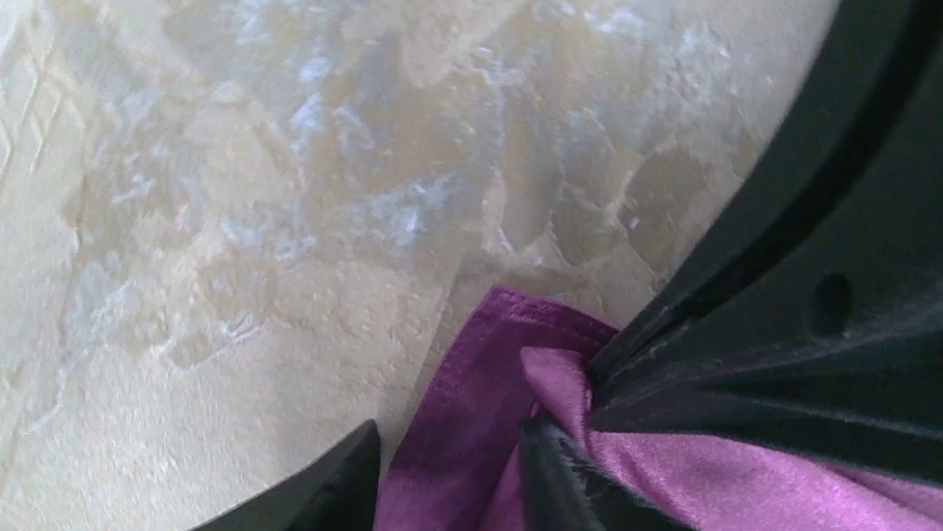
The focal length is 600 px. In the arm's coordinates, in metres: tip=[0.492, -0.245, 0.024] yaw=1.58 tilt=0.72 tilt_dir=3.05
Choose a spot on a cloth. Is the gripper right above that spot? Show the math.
Cloth: pixel (755, 496)
Going straight down, the gripper lands at: (458, 424)
Gap right in the image ≈ 0.084 m
Gap up in the image ≈ -0.024 m
Image right, in the arm's axes = (cos(yaw), sin(yaw)) = (cos(1.58), sin(1.58)) = (-0.009, 1.000)
Image up, in the arm's axes = (-sin(yaw), cos(yaw)) = (-1.000, -0.009)
Move = gap right * image right + gap up * image up = 0.084 * (-0.009, 1.000) + (-0.024) * (-1.000, -0.009) = (0.023, 0.084) m
Goal = tip + move = (0.492, -0.245) + (0.023, 0.084) = (0.515, -0.161) m
Distance to move = sqrt(0.023^2 + 0.084^2) = 0.087 m
Lined up (within 0.02 m)? 0.087 >= 0.02, so no
